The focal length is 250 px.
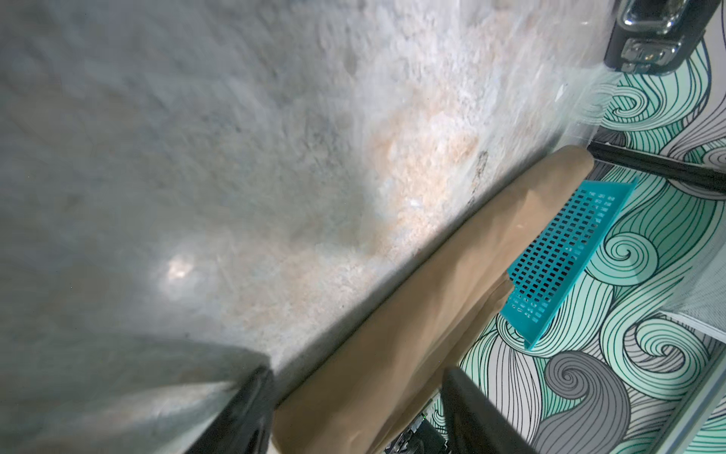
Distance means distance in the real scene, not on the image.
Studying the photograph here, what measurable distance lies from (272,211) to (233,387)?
5.8 cm

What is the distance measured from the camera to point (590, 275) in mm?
652

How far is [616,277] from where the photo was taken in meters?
0.63

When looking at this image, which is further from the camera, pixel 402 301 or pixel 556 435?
pixel 556 435

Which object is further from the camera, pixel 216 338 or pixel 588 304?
pixel 588 304

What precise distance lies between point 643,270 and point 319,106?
2.910 feet

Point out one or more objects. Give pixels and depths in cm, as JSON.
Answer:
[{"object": "black case", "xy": [659, 34], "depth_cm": 23.3}, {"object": "teal basket", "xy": [566, 252], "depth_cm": 46.9}]

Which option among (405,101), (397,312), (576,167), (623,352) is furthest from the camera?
(623,352)

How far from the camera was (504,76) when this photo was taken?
0.414ft

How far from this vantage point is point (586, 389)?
2.019 feet

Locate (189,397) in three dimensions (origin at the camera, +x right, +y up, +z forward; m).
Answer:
(-0.047, -0.044, 0.070)

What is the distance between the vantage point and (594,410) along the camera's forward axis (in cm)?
60.2

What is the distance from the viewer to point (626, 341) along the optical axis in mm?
596

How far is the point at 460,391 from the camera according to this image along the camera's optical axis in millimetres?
79

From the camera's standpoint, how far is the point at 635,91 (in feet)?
1.74

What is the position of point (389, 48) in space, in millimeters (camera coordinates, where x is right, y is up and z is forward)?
(8, 45, 68)

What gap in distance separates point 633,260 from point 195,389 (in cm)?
90.1
